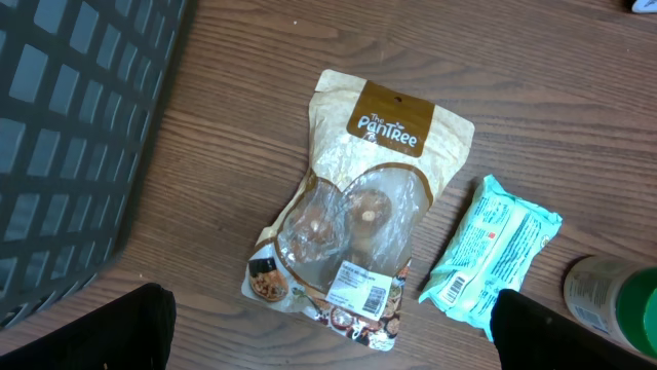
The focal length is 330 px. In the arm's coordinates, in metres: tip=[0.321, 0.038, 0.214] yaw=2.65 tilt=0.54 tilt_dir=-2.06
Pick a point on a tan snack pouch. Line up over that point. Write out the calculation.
Tan snack pouch: pixel (330, 261)
Where the gripper would land: (328, 243)
Offset right in the picture ~ 0.001 m
Offset up in the picture ~ -0.014 m
Picture right, in the arm's axes = (cos(yaw), sin(yaw)) = (cos(2.65), sin(2.65)) = (-0.882, 0.472)
Picture up, in the arm's axes = (-sin(yaw), cos(yaw)) = (-0.472, -0.882)
Move = offset right * picture right + offset up * picture up = 0.001 * (-0.882, 0.472) + (-0.014) * (-0.472, -0.882) = (0.006, 0.013) m
Target = tip + move = (0.321, 0.038) + (0.006, 0.013) = (0.327, 0.051) m
Distance to move = sqrt(0.006**2 + 0.013**2) = 0.014 m
Lined up to begin with (within 0.02 m)? 0.014 < 0.02, so yes
